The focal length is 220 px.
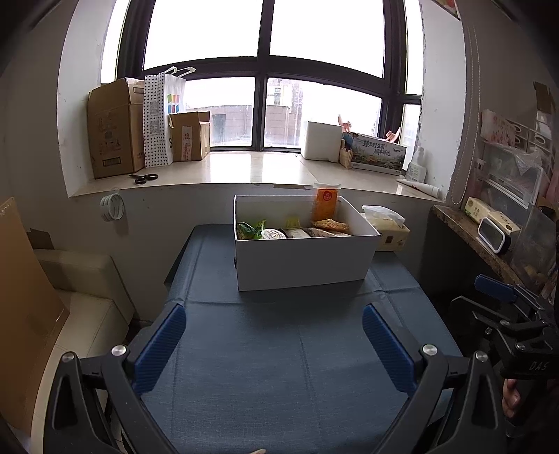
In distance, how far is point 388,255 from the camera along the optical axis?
55.5cm

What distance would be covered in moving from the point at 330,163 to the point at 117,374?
1.00m

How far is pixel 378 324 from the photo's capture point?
0.299 ft

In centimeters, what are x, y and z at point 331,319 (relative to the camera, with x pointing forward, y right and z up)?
(37.2, 10.4, -14.3)

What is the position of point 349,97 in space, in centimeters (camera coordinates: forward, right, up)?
(93.7, 40.8, 79.5)

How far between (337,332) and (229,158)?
2.569 feet

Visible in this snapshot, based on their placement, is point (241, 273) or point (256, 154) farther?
point (256, 154)

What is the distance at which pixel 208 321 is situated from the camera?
1.147 ft

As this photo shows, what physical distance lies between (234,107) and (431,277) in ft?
4.42

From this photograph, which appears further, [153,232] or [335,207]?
[153,232]

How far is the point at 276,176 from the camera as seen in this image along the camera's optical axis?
2.140 feet

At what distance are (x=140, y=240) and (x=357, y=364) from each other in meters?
0.73

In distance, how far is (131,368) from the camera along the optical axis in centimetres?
5.8

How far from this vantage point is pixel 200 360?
28.4 cm

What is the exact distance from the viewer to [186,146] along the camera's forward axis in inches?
30.83

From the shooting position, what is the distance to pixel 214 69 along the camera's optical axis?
77.9cm

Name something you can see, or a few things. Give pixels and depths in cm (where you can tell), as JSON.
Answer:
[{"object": "window sill stand cardboard boxes", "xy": [115, 140]}, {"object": "blue-clothed table", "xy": [280, 356], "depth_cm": 30.4}, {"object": "round cup", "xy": [273, 234]}, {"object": "stone counter", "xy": [475, 234]}, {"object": "cream seat", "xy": [80, 279]}, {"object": "dotted paper bag", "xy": [159, 122], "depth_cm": 65.6}]

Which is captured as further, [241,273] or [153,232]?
[153,232]
